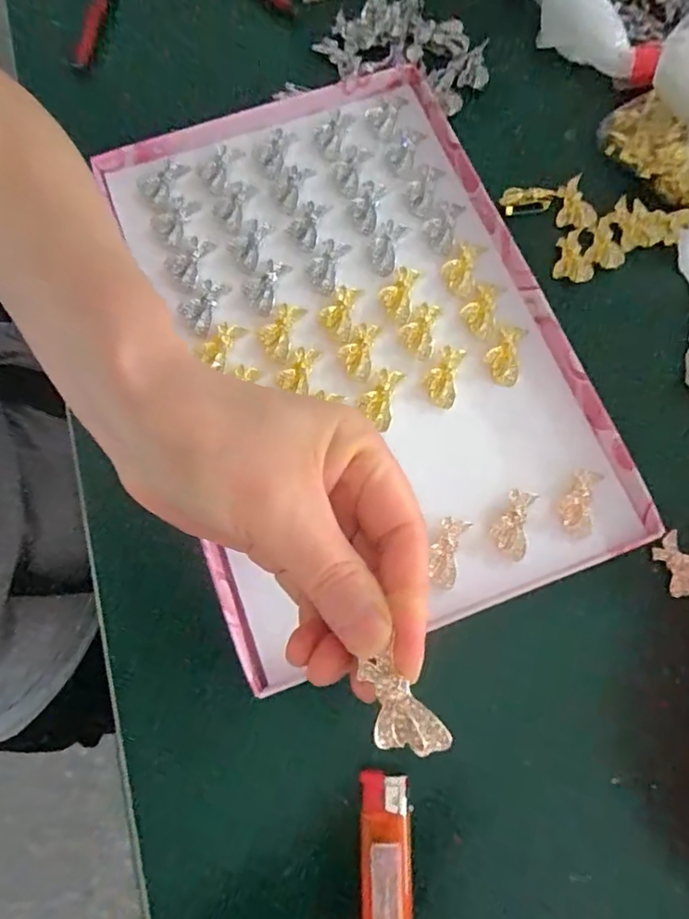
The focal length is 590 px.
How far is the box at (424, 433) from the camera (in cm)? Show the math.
Edges: (257, 107), (460, 620)
True size: about 27.4 cm
Size in the image = sqrt((460 - 257)^2 + (620 - 107)^2) = 552 px
Depth = focal length * true size / size in the image = 590 * 27.4 / 552 = 29.3 cm
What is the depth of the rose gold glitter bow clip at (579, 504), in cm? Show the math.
Edges: (584, 470), (571, 536)
True size: about 3.0 cm
Size in the image = sqrt((584 - 571)^2 + (536 - 470)^2) = 67 px
Depth = focal length * true size / size in the image = 590 * 3.0 / 67 = 26.4 cm
